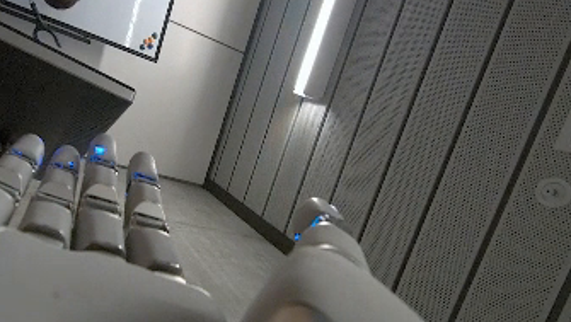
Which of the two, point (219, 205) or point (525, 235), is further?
point (219, 205)

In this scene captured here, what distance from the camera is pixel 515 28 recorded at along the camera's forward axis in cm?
141.0

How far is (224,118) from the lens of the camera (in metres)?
2.502

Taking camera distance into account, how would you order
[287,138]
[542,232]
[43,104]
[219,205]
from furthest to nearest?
1. [219,205]
2. [287,138]
3. [542,232]
4. [43,104]

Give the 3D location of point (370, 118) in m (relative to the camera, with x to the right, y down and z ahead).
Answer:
(0.322, -0.161, 1.713)

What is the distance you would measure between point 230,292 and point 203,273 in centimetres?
11.9

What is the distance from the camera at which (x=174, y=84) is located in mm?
2239

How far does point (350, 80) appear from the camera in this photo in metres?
1.830

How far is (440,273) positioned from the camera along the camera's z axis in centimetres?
140.4

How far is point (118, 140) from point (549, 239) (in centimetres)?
191.3

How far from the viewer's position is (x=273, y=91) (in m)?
2.199

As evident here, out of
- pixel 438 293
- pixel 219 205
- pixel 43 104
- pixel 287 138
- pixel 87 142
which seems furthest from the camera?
pixel 219 205

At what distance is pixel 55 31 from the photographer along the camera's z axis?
1592 millimetres

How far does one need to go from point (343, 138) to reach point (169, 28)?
1.172 metres

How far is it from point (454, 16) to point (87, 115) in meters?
1.361

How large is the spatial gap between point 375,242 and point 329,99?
0.647 m

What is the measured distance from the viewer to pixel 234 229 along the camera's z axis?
1.943 m

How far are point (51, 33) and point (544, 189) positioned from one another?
6.411ft

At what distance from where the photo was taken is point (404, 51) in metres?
1.668

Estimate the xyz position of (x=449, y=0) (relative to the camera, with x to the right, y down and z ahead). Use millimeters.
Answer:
(554, -534, 1583)

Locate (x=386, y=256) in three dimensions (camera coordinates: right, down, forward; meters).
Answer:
(0.343, 0.327, 1.544)

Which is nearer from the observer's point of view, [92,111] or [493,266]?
[92,111]

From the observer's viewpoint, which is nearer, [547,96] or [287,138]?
[547,96]
